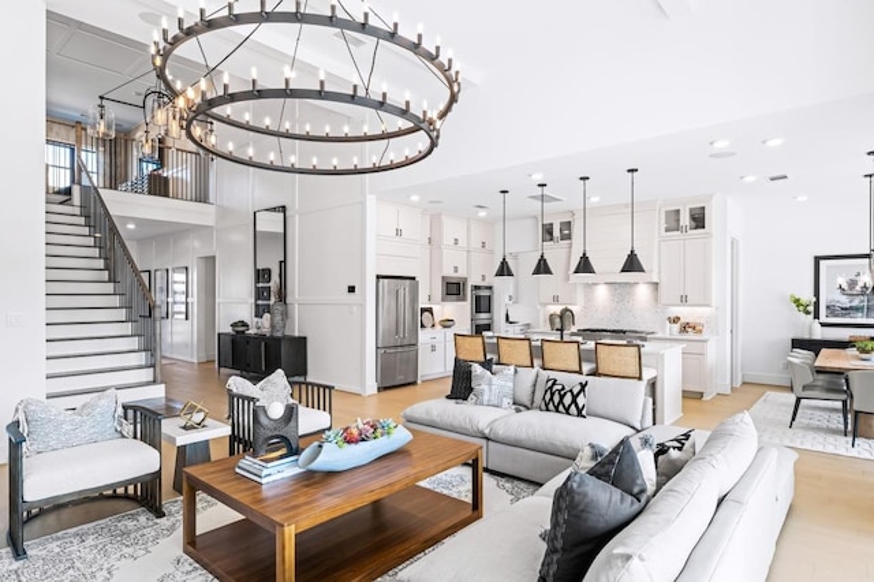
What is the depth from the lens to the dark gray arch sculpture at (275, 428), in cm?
280.9
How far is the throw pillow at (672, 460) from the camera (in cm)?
230.5
